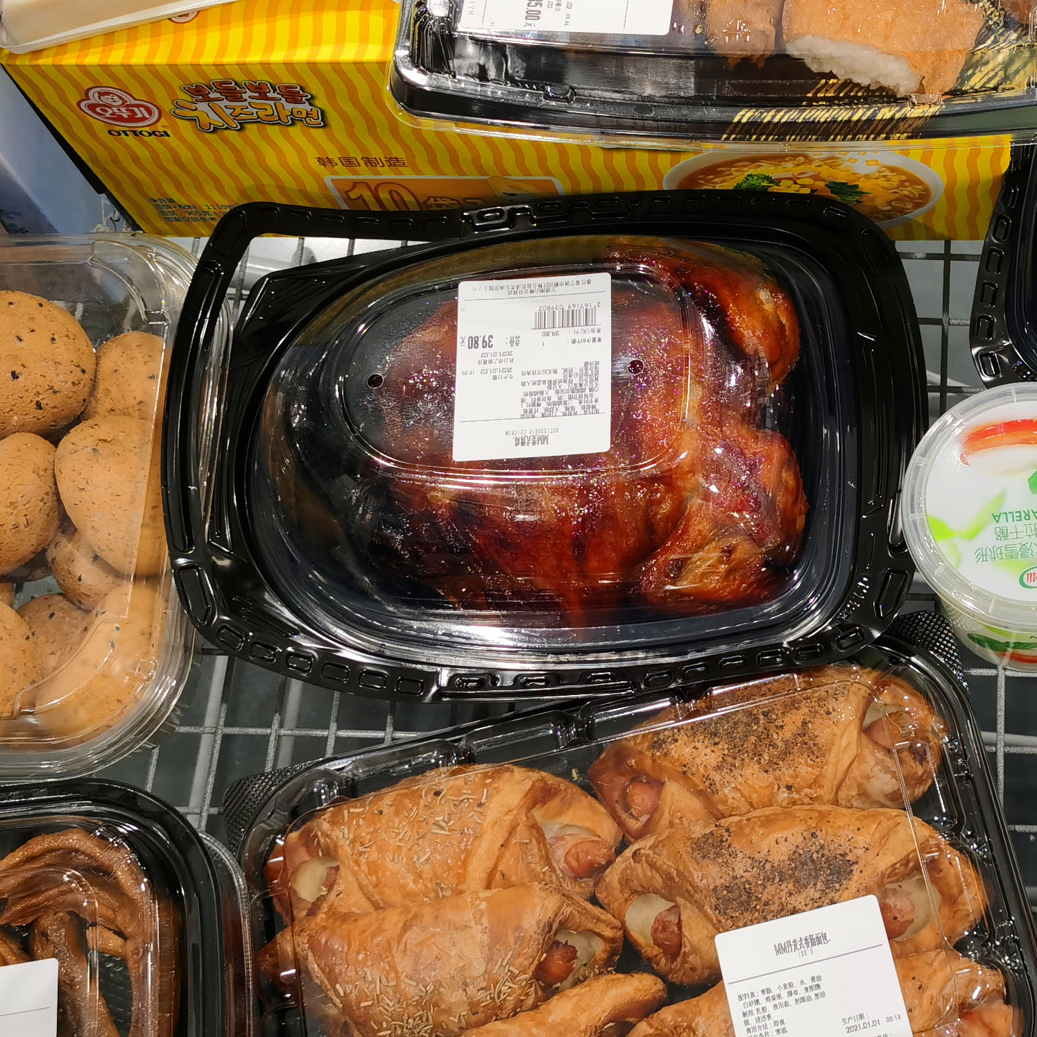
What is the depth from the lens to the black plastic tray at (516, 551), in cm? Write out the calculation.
Edges: (167, 424), (926, 424)
True size across the line of sight ≈ 30.6 cm
Apparent size = 926 - 167 = 759 px
Focal length ≈ 1970 px
Distance = focal length × true size / apparent size = 1970 × 30.6 / 759 = 79.4 cm
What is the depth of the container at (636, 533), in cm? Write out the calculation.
Edges: (166, 447), (926, 423)
True size across the line of sight ≈ 30.7 cm
Apparent size = √((926 - 166)² + (447 - 423)²) = 760 px
Distance = focal length × true size / apparent size = 1970 × 30.7 / 760 = 79.6 cm
